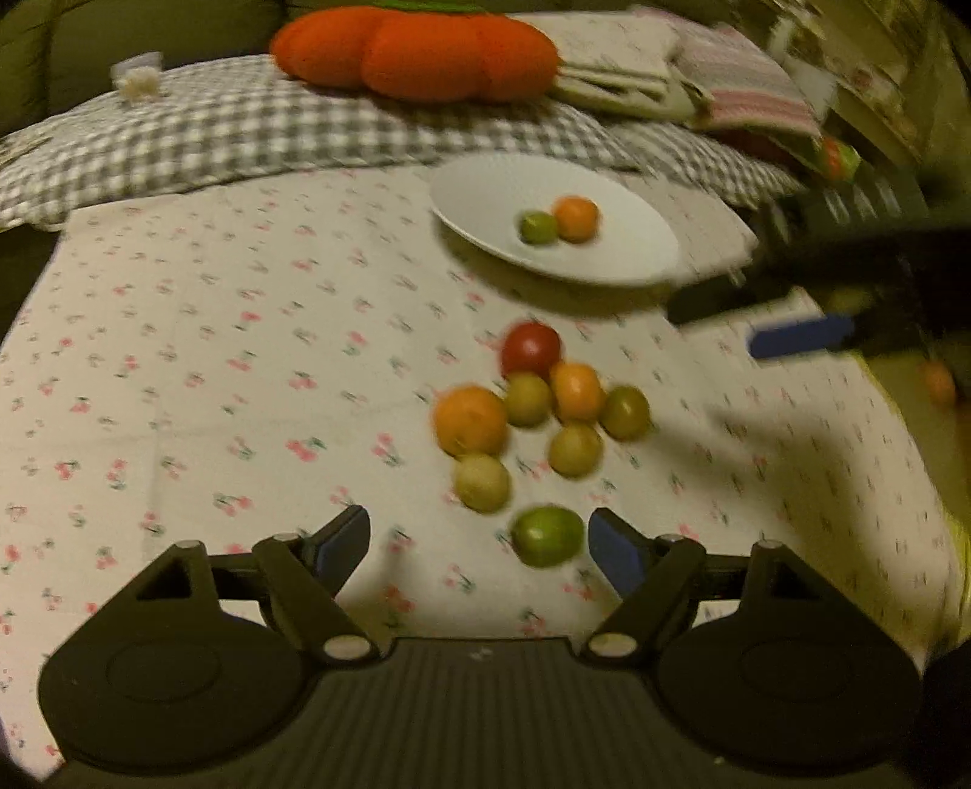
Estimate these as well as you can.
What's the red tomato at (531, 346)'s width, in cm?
3.4
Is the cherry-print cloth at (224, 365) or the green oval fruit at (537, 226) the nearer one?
cherry-print cloth
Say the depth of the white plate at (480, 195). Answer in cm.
35.9
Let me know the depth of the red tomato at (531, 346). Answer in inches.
9.7
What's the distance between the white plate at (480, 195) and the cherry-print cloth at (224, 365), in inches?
9.9
